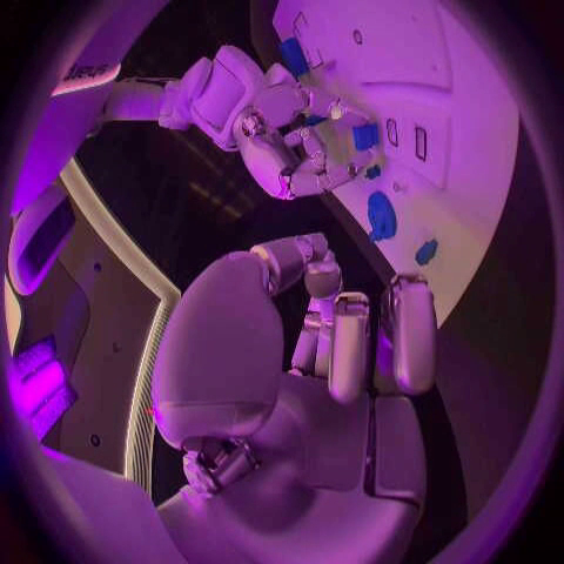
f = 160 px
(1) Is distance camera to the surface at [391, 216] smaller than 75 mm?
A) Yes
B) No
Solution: B)
